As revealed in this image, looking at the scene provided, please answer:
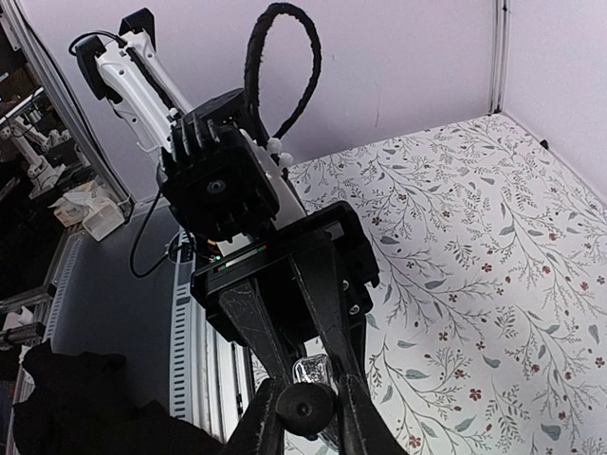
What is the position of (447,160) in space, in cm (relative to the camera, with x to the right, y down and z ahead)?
(29.9, -13.7, 62.5)

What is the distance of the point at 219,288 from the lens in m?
0.154

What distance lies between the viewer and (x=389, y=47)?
62.3cm

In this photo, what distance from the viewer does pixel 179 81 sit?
0.597 metres

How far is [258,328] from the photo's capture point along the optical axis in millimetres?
137

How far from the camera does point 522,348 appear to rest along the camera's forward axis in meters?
0.347

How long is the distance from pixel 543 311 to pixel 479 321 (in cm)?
10.7

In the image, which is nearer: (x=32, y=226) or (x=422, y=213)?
(x=422, y=213)

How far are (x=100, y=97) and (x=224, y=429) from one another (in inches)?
18.09

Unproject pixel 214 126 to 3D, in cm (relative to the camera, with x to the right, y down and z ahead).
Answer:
(-3.1, -3.4, 10.6)

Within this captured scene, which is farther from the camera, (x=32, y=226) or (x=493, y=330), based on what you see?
(x=32, y=226)

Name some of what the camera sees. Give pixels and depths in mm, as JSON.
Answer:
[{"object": "cap", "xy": [305, 410], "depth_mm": 72}]

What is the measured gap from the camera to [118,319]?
528mm

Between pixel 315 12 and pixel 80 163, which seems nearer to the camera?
pixel 315 12

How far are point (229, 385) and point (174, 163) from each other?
1.305ft

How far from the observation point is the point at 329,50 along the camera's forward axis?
24.09 inches

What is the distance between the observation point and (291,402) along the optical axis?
0.076m

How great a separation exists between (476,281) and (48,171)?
1.442 metres
